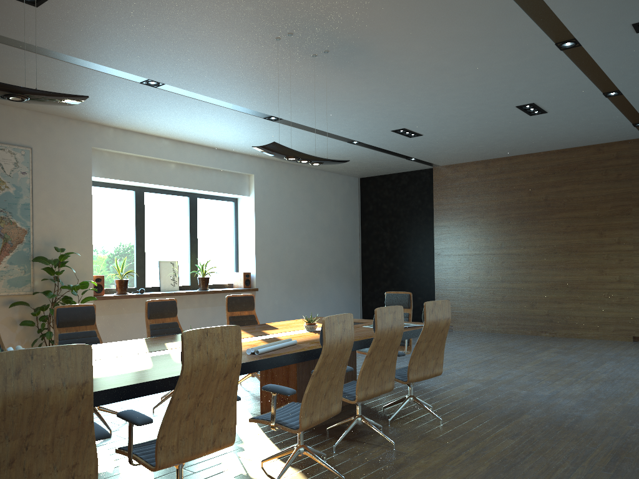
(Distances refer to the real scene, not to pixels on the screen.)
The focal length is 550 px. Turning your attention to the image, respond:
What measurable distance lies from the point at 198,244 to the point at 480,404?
21.8 ft

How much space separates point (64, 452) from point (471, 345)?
8536mm

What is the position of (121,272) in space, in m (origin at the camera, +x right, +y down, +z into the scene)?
(-3.24, 0.12, 9.03)

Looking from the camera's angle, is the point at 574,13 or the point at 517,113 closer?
the point at 574,13

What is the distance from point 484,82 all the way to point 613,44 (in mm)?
1513

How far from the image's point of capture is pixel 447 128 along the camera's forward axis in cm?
911

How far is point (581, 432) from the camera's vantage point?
15.4 ft

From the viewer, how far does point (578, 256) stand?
10.7m

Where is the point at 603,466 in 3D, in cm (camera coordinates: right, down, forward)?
(201, 142, 391)

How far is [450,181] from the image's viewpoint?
40.6 feet

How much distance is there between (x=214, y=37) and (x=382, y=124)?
396 centimetres

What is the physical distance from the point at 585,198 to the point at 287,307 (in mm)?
6319

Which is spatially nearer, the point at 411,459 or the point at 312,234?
the point at 411,459

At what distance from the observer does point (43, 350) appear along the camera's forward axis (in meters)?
2.27

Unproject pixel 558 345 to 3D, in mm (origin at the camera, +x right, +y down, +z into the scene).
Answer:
(4217, 1428, 9767)

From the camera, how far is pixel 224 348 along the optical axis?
3.03 m

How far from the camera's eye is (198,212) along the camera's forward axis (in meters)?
10.7

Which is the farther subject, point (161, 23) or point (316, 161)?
point (316, 161)

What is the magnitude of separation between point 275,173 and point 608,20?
7.43 meters

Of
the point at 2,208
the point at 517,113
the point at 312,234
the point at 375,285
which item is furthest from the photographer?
the point at 375,285

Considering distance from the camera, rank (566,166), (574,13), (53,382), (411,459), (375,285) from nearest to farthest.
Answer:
1. (53,382)
2. (411,459)
3. (574,13)
4. (566,166)
5. (375,285)

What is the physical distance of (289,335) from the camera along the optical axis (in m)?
5.27

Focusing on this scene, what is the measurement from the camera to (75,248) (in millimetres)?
8247
